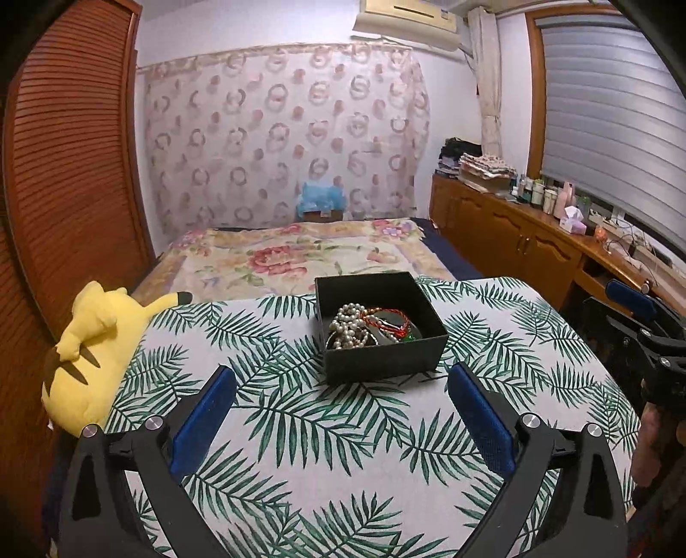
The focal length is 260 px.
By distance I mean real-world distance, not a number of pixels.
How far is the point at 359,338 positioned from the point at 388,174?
6.654 feet

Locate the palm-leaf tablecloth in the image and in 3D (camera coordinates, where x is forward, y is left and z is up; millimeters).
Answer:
[299,429], at (225, 41, -130)

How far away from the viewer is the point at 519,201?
141.0 cm

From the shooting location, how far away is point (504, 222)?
4.508 feet

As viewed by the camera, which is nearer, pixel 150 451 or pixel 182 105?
pixel 150 451

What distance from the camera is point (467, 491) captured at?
6.45 inches

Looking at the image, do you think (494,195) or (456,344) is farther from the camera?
(494,195)

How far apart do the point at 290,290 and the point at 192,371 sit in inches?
26.34

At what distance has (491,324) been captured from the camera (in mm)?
349

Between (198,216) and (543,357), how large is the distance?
2.303 meters

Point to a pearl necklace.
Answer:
[349,326]

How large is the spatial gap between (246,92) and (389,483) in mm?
2231

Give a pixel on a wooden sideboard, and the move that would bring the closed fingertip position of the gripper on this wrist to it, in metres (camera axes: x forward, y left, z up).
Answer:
[535, 249], offset (1.025, -1.060, 0.272)

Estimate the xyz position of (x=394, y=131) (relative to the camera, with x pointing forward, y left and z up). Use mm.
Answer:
(1822, -421, 1295)

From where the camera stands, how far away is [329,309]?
35.6 cm

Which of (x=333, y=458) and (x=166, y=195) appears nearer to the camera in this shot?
(x=333, y=458)

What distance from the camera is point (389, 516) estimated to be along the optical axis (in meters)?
0.155

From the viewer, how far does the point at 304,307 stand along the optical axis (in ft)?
1.251

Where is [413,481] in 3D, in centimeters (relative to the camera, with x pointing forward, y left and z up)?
(18.0, -6.2, -16.4)

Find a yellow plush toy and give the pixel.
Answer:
(86, 344)

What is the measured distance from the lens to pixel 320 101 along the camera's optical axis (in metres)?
1.626

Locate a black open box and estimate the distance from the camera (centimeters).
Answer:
(386, 361), 25.8 centimeters

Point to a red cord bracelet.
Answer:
[388, 320]
